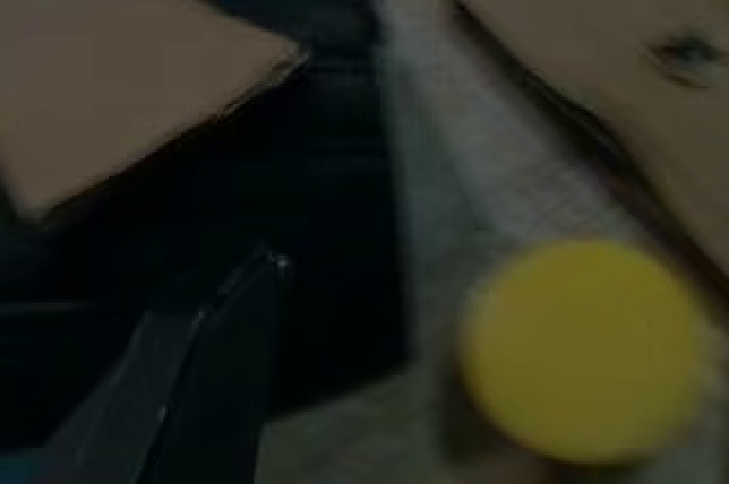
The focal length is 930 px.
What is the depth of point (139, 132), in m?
0.127
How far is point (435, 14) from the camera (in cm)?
19.1
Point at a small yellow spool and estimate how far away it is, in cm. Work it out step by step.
Location: (585, 349)
Endpoints: (477, 296), (697, 406)
Span in the image = sqrt((697 - 477)^2 + (406 - 296)^2) = 246 px
Physical span ≈ 3.2 cm
Distance from the camera = focal length * physical span / span in the image = 930 * 3.2 / 246 = 12.1 cm
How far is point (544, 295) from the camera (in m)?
0.128
